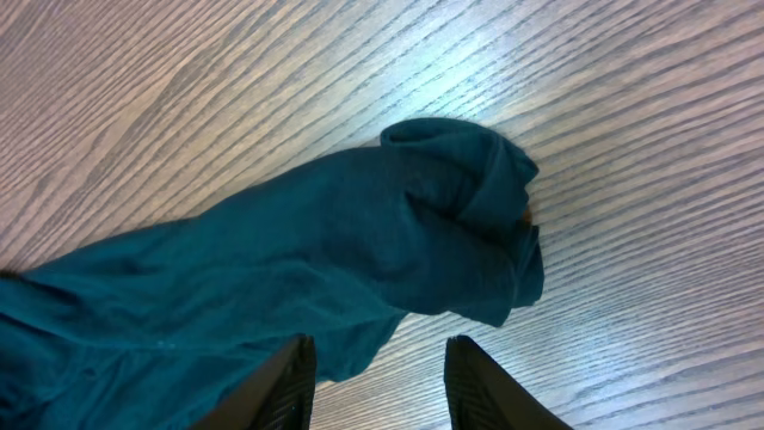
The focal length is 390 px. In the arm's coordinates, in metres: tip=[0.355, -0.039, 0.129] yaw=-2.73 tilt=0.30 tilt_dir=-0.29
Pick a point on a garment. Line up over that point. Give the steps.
Garment: at (466, 227)
Where the gripper would land: (431, 228)
Offset right in the image: about 0.018 m
Offset up in the image: about 0.000 m
Image right, in the arm's axes = (cos(yaw), sin(yaw)) = (cos(-2.73), sin(-2.73)) = (-0.916, -0.400)
Image up, in the arm's axes = (-sin(yaw), cos(yaw)) = (0.400, -0.916)
Move = offset right * image right + offset up * image up = 0.018 * (-0.916, -0.400) + 0.000 * (0.400, -0.916) = (-0.016, -0.007) m
Goal = tip + move = (0.355, -0.039) + (-0.016, -0.007) = (0.339, -0.046) m
Length of the move = sqrt((-0.016)^2 + (-0.007)^2) = 0.017 m
Already lined up (within 0.02 m)? 0.017 < 0.02, so yes
